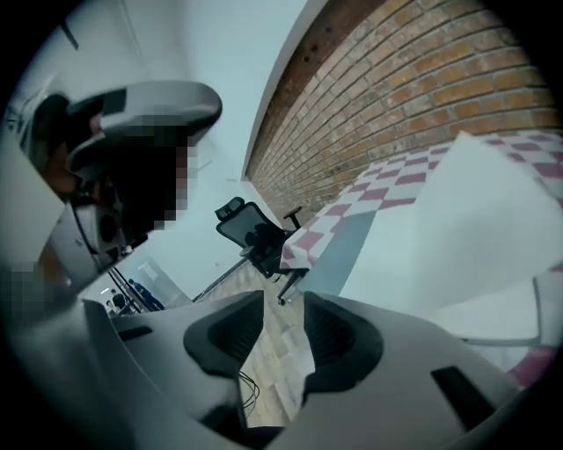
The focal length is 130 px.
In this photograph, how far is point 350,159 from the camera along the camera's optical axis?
2.162ft

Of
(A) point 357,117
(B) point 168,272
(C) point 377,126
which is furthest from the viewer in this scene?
(B) point 168,272

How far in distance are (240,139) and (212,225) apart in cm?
187.5

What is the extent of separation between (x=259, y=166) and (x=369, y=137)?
1487 millimetres

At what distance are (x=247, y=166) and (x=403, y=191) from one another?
2.231 m

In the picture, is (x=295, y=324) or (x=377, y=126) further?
(x=295, y=324)

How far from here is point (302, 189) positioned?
50.08 inches

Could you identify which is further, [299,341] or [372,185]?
[299,341]

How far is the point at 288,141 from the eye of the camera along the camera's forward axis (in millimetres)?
949

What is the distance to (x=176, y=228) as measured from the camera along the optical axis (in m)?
2.334

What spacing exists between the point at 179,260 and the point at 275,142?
2.958 meters

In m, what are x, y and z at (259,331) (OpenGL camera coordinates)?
(-0.021, -0.091, -0.096)

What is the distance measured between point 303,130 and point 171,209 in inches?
37.09

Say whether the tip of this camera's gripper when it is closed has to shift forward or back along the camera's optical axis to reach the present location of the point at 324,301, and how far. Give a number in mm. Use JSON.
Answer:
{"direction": "back", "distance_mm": 18}

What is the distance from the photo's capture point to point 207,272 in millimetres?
2637

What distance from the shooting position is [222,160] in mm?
2416

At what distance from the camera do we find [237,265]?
9.195 ft

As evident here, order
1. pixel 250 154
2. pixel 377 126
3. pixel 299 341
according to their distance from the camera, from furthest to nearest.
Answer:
pixel 250 154
pixel 299 341
pixel 377 126

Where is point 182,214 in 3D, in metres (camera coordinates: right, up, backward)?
(-2.049, 0.239, -2.338)

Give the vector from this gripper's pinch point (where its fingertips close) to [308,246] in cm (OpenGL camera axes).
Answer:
(6.8, 0.2, -21.2)

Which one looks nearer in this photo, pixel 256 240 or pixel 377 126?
pixel 377 126

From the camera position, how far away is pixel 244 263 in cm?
286.6

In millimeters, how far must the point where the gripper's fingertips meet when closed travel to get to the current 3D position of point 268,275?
1040

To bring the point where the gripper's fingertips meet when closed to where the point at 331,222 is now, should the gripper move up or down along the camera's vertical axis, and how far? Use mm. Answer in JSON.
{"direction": "up", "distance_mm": 61}

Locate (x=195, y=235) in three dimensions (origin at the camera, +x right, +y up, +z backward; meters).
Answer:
(-1.812, -0.213, -2.475)

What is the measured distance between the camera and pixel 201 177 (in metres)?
2.357

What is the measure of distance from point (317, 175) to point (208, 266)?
2.824 m
